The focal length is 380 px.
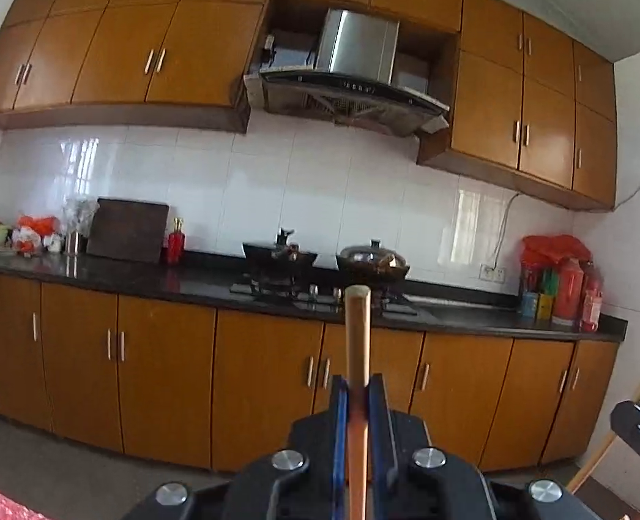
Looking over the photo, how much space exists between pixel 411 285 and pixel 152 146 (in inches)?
61.22

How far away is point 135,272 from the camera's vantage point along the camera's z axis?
146.3 cm

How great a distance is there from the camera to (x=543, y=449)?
1.467 meters

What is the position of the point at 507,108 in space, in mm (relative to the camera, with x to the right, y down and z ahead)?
(878, -753, 1552)

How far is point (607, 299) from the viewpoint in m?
1.644

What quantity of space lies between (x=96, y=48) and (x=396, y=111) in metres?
1.456

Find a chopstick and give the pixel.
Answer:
[357, 446]

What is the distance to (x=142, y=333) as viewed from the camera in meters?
1.246

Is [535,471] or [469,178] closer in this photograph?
[535,471]

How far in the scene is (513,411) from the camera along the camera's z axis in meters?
1.426

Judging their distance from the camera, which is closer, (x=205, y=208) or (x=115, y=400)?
(x=115, y=400)

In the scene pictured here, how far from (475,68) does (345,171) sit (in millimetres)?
839

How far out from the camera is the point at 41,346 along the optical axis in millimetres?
1201

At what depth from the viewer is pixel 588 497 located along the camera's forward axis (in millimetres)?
1228

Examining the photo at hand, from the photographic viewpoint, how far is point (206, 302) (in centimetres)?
126.9

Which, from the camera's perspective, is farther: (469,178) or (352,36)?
(469,178)

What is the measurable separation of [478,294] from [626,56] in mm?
1864

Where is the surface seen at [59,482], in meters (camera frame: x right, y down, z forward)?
(-1.044, 0.809, 0.997)
